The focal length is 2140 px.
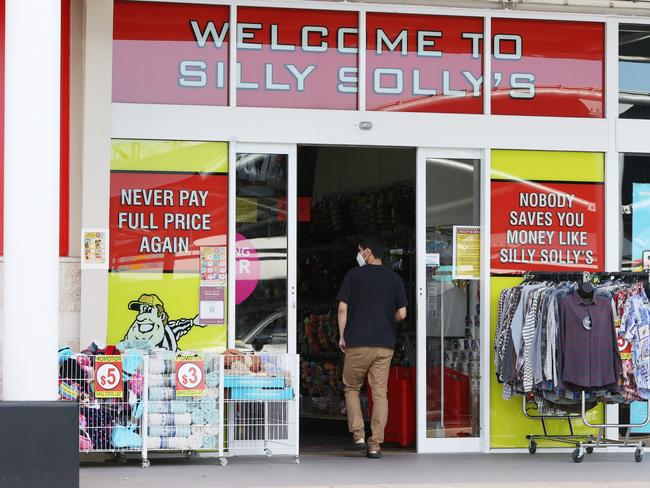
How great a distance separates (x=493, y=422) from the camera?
1938cm

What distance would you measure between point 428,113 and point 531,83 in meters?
1.12

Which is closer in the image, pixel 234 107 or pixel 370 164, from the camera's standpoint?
pixel 234 107

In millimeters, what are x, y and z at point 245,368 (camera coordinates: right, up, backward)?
(-645, -1010, -17356)

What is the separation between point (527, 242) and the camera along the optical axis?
19.6m

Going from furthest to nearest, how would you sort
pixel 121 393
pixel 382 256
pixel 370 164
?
pixel 370 164
pixel 382 256
pixel 121 393

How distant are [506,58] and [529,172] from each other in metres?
1.08

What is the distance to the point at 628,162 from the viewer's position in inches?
789

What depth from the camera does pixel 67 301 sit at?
17975mm

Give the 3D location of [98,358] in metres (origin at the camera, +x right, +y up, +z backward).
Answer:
(-1.74, -0.88, -16.47)

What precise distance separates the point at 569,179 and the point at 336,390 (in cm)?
454

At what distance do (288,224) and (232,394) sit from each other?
7.44 ft

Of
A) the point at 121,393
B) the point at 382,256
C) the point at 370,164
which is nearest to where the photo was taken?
the point at 121,393

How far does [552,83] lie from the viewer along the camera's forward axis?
19.9m

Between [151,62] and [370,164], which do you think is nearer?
[151,62]

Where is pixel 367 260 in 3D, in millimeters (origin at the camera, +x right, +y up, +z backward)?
(373, -145, -18760)

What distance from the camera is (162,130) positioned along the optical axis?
1850cm

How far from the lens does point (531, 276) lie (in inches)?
747

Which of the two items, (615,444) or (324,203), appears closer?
(615,444)

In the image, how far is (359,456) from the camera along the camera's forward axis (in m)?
18.9

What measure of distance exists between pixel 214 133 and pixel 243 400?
2.68m

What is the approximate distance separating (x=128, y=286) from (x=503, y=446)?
378cm

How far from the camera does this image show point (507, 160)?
19656 mm
